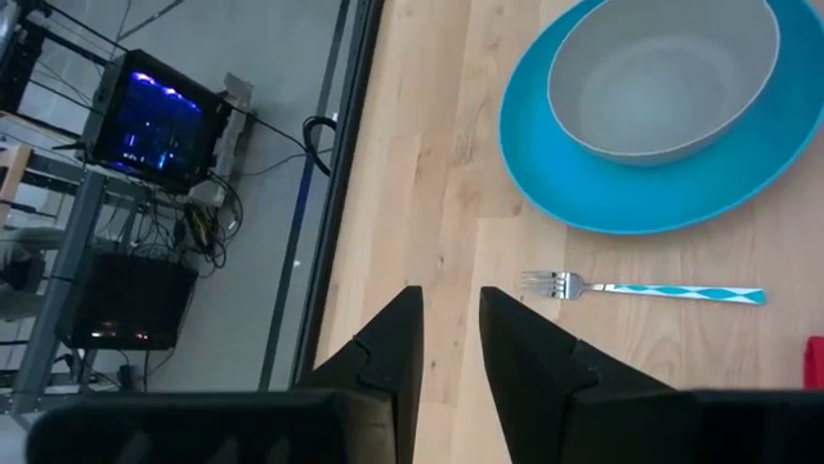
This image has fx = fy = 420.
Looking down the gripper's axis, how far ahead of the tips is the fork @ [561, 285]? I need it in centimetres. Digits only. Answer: 24.5
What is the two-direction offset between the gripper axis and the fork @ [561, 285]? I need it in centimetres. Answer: right: 12.3 / down: 11.6
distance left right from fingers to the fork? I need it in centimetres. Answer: right: 12.3
